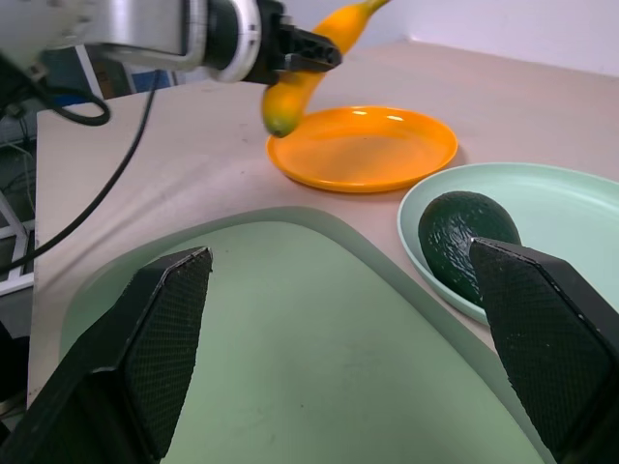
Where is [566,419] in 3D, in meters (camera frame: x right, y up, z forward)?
(0.046, -0.033, 0.065)

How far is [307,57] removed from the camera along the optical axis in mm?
272

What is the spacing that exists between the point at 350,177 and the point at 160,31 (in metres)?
0.209

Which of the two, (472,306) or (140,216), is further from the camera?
(140,216)

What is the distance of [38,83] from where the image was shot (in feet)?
0.678

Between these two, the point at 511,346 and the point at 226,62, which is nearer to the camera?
the point at 511,346

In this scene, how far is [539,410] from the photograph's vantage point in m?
0.072

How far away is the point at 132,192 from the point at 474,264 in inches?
14.39

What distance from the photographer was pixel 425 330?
0.225 m

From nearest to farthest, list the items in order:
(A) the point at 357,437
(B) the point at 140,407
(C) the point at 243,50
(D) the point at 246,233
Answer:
(B) the point at 140,407 < (A) the point at 357,437 < (C) the point at 243,50 < (D) the point at 246,233

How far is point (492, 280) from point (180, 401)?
0.075m

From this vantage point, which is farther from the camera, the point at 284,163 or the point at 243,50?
the point at 284,163

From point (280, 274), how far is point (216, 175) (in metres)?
0.174

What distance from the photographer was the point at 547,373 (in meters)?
0.070

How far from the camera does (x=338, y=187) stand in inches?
13.42

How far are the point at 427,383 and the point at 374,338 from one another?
0.125 ft

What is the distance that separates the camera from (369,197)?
0.342 metres

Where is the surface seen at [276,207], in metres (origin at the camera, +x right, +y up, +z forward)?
(-0.025, 0.022, 0.344)

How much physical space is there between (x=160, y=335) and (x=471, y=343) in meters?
0.193

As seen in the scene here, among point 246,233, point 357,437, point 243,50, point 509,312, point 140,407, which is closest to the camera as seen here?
point 140,407

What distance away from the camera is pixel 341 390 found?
202mm

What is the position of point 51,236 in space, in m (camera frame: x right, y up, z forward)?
(-0.223, -0.004, 0.333)

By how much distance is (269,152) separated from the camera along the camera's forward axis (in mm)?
401
